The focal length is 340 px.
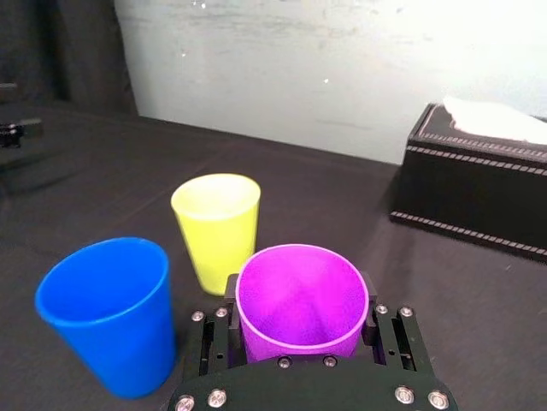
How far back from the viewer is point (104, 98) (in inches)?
34.38

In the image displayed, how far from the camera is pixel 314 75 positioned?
733 mm

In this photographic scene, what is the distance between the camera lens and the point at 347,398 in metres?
0.11

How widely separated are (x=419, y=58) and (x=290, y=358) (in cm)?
65.3

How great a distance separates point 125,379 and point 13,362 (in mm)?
100

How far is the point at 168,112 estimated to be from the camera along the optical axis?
100.5 centimetres

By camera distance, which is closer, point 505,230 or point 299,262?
point 299,262

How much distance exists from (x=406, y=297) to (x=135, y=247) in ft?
0.68

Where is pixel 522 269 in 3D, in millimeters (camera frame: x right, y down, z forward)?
(218, 52, 296)

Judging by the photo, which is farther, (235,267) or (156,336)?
(235,267)

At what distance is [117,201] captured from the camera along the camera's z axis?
1.298ft

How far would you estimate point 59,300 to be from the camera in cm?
17.9

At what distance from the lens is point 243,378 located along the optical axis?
117mm

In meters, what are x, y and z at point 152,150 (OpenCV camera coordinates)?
(-0.193, -0.094, 0.522)

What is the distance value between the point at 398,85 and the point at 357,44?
0.12m

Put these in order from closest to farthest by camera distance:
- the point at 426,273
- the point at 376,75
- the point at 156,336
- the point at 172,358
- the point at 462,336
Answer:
the point at 156,336 < the point at 172,358 < the point at 462,336 < the point at 426,273 < the point at 376,75

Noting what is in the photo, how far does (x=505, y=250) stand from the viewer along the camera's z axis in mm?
313

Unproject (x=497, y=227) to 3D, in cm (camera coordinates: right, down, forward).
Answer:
(20.2, 1.5, 30.5)

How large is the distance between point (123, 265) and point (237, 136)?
39.0 centimetres

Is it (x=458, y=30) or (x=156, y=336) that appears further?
(x=458, y=30)

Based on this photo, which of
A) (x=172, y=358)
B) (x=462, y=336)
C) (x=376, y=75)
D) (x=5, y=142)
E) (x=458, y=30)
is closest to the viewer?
(x=172, y=358)

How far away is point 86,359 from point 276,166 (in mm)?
344

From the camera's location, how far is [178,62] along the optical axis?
2.951 ft
